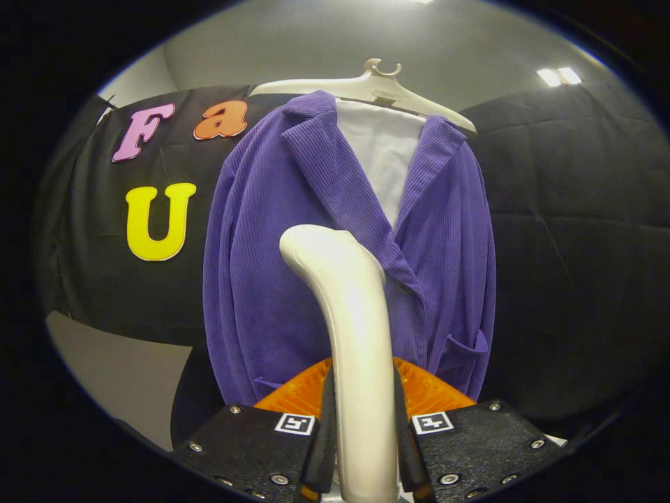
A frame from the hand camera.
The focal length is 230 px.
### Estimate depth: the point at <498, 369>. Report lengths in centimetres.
It's 52 cm away.

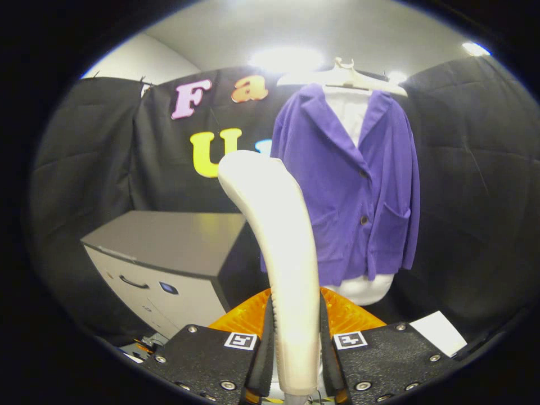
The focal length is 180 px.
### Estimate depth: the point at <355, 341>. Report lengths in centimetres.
It's 5 cm away.

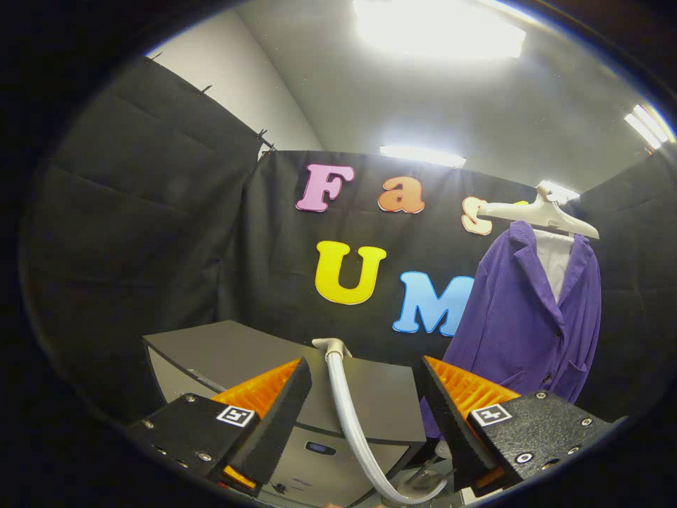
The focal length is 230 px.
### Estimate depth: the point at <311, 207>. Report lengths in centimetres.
It's 112 cm away.

